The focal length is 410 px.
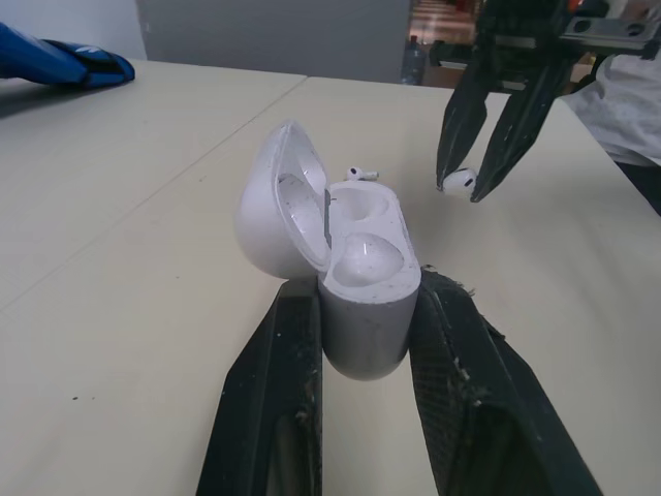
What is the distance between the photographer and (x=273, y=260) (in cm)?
8.3

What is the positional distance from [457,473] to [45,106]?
577mm

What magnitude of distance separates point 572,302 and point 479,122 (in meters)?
0.114

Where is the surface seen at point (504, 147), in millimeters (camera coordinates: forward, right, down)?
(179, 77, -45)

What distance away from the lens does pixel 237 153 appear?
1.235 feet

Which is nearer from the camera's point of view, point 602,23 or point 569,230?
point 602,23

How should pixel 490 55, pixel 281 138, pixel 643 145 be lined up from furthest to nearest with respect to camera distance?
pixel 643 145, pixel 490 55, pixel 281 138

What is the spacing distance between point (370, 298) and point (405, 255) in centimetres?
1.5

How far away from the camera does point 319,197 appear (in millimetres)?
100

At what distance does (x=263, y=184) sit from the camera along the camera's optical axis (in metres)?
0.080

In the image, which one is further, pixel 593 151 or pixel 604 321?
pixel 593 151

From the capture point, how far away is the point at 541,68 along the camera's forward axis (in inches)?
7.36

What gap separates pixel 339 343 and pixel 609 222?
0.305 meters

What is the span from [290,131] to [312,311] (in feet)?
0.155

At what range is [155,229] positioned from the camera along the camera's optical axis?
269mm

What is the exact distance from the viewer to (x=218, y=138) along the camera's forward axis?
40.3 centimetres

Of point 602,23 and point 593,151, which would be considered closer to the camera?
point 602,23

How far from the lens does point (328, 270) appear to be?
0.081 meters

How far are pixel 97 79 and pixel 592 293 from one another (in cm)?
59.2

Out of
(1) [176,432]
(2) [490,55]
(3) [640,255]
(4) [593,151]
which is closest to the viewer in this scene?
(1) [176,432]

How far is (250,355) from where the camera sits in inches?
2.60

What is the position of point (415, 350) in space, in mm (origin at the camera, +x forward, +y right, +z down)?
(80, 17, 20)

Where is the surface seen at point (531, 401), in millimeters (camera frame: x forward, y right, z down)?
(60, 30, 23)
